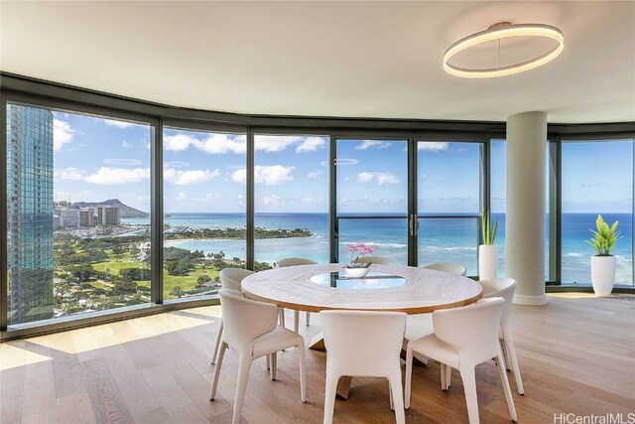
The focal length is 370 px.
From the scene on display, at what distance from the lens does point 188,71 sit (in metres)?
3.44

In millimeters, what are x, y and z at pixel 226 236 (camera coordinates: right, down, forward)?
(-1286, 351, 5211)

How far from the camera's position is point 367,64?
3260 mm

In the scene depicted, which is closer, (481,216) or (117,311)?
(117,311)

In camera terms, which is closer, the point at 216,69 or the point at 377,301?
the point at 377,301

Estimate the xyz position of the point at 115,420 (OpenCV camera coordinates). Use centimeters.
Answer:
(-125, 129, 228)

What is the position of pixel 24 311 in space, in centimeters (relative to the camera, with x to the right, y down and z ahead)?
(-305, 103, 383)

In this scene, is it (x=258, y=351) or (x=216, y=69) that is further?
(x=216, y=69)

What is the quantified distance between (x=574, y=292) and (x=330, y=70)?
17.4 feet

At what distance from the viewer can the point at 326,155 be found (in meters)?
5.49

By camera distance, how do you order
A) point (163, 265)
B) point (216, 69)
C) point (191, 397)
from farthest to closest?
point (163, 265)
point (216, 69)
point (191, 397)

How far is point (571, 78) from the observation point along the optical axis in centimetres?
369

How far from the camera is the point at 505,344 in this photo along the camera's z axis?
258 cm

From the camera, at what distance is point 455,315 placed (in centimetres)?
207

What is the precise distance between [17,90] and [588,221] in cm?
798

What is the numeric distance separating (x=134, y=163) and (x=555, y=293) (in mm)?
6440

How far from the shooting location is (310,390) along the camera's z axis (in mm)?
2654

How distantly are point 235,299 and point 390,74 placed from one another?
2.56 metres

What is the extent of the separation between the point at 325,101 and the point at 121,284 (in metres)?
3.34

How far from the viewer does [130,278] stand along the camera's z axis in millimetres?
4566

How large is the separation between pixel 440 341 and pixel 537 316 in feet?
9.49

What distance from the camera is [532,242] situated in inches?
197

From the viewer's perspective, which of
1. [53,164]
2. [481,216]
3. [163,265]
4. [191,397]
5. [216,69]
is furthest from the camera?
[481,216]
